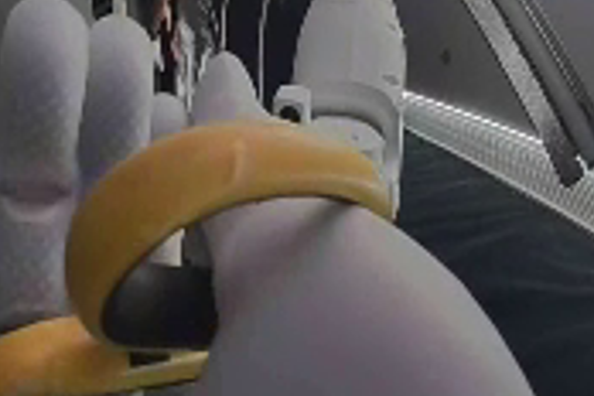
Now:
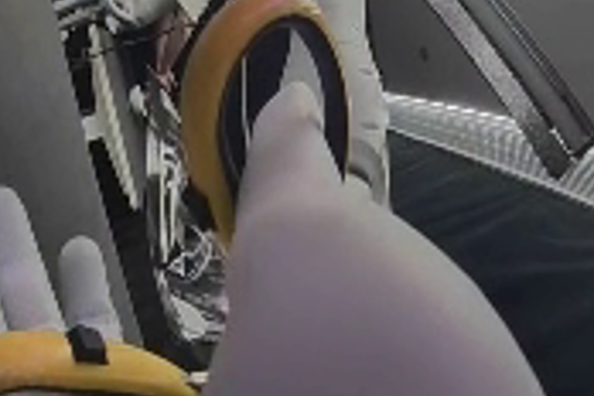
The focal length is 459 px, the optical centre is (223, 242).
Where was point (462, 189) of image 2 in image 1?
[470, 195]
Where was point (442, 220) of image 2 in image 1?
[447, 221]
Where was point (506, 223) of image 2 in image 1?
[511, 236]
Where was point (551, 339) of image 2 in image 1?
[543, 356]
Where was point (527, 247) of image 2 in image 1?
[529, 263]
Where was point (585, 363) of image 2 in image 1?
[575, 385]
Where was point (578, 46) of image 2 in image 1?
out of view
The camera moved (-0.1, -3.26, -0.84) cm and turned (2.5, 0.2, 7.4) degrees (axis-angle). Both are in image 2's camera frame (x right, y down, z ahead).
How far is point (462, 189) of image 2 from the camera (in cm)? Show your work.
In image 1: (470, 195)
Lens distortion: too large to triangulate
Depth ≈ 189.6 cm
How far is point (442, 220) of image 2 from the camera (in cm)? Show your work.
In image 1: (447, 221)
Lens distortion: too large to triangulate
Depth ≈ 174.2 cm
